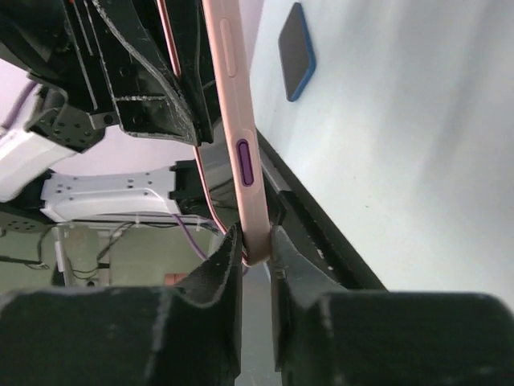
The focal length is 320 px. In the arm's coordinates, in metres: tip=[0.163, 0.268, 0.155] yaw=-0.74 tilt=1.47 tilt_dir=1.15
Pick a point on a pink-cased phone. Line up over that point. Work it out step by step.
Pink-cased phone: at (222, 12)
Going straight down, the gripper lands at: (472, 246)
Gap right in the picture ≈ 0.062 m (as if seen from straight overhead; perspective puts the point's pixel left of the landing spot)
Gap up in the picture ≈ 0.058 m
Picture right, in the arm's axes = (cos(yaw), sin(yaw)) = (cos(-0.74), sin(-0.74)) = (0.738, -0.674)
Picture up, in the arm's axes = (-sin(yaw), cos(yaw)) = (0.674, 0.738)
Move = gap right × picture right + gap up × picture up = 0.062 × (0.738, -0.674) + 0.058 × (0.674, 0.738) = (0.085, 0.001) m
Goal = tip + move = (0.163, 0.268) + (0.085, 0.001) = (0.248, 0.269) m
Length of the move = √(0.085² + 0.001²) = 0.085 m
Lined up already (within 0.02 m)? 0.085 ≥ 0.02, so no
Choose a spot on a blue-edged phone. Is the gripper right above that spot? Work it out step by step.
Blue-edged phone: at (295, 44)
Going straight down, the gripper lands at: (472, 246)
Gap right in the picture ≈ -0.177 m
Gap up in the picture ≈ 0.321 m
Picture right, in the arm's axes = (cos(yaw), sin(yaw)) = (cos(-0.74), sin(-0.74)) = (0.738, -0.674)
Picture up, in the arm's axes = (-sin(yaw), cos(yaw)) = (0.674, 0.738)
Move = gap right × picture right + gap up × picture up = -0.177 × (0.738, -0.674) + 0.321 × (0.674, 0.738) = (0.086, 0.356) m
Goal = tip + move = (0.163, 0.268) + (0.086, 0.356) = (0.249, 0.624) m
Length of the move = √(0.086² + 0.356²) = 0.366 m
Lined up (within 0.02 m)? 0.366 ≥ 0.02, so no
